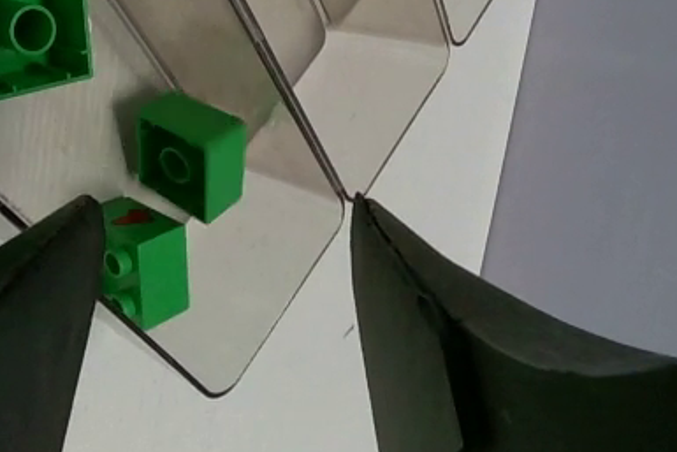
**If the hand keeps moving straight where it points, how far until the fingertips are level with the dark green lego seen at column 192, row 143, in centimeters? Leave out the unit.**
4.8

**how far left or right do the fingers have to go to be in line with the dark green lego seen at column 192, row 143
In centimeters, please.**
left 1.3

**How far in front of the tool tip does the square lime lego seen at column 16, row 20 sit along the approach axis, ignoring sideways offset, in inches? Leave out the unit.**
2.2

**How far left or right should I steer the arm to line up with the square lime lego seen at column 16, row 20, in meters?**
left 0.057

